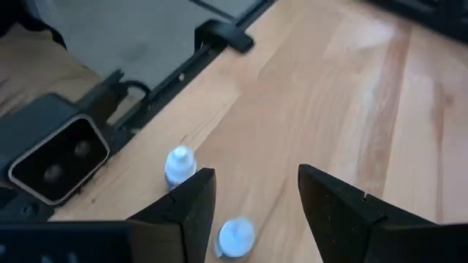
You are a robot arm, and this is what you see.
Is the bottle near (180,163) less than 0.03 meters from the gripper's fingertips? No
